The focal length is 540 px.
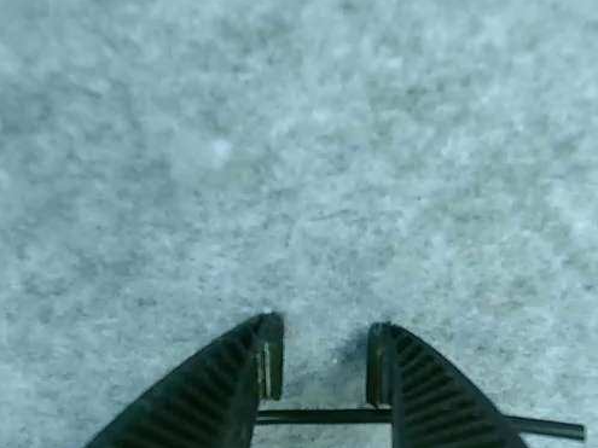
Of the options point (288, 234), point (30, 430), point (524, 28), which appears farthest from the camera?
point (30, 430)

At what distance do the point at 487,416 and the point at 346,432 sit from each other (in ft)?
0.182

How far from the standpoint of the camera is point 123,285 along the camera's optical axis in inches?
4.38

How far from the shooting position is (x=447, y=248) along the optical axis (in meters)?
0.107

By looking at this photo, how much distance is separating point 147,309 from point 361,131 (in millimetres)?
58

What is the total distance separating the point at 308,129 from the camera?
9.4cm

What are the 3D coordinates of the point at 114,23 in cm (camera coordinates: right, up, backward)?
(-2.8, 3.1, -8.5)

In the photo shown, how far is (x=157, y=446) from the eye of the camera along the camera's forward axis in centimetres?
8.2

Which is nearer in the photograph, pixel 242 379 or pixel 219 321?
pixel 242 379

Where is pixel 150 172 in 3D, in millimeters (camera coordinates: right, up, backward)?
(-26, 9, -98)

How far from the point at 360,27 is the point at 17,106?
57mm

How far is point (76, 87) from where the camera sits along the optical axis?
90mm

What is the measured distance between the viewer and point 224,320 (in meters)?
0.117

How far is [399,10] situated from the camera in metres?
0.084

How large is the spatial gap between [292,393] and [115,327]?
0.141 ft

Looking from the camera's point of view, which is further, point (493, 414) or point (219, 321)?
point (219, 321)

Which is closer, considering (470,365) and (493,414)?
(493,414)

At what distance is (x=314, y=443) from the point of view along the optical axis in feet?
0.452

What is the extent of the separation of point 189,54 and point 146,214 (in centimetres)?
3.1

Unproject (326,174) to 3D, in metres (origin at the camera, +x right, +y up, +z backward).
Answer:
(0.005, 0.009, -0.098)

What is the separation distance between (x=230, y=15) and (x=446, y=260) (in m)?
0.061

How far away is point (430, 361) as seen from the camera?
102 mm

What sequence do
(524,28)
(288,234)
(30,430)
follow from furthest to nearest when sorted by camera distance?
1. (30,430)
2. (288,234)
3. (524,28)
